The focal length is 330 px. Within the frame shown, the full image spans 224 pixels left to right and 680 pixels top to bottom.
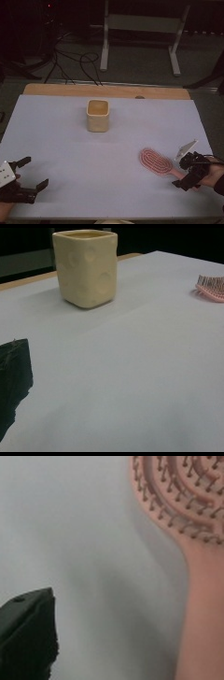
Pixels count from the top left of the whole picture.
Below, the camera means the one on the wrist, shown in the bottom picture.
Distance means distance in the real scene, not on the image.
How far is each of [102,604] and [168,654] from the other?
1.40 inches

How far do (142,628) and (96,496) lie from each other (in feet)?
0.197

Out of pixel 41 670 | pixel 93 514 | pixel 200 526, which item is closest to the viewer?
pixel 41 670

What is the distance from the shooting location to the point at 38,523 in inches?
5.79

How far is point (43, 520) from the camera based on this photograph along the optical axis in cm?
14.7

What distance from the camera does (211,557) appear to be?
122 mm

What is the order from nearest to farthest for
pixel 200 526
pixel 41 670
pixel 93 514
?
pixel 41 670
pixel 200 526
pixel 93 514

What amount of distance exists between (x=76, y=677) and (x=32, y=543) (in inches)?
2.38

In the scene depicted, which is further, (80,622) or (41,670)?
(80,622)

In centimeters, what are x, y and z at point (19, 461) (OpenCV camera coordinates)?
(-3.9, -4.5, 14.9)

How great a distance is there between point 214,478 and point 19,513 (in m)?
0.082

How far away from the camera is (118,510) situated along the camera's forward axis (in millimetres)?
144

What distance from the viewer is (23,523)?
5.81 inches

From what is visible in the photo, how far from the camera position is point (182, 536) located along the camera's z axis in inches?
4.92

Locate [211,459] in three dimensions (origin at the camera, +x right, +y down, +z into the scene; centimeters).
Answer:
(3.8, -4.2, 12.7)

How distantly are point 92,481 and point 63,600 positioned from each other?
0.052 m

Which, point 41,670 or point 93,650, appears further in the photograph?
point 93,650

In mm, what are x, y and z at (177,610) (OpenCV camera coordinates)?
(28, 18, 140)

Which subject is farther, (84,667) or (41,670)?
(84,667)

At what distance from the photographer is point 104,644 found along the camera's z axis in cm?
14.2

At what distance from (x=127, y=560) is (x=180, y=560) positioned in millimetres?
23

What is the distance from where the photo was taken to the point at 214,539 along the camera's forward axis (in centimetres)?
12.2

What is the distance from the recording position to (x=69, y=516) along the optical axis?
14.6 cm
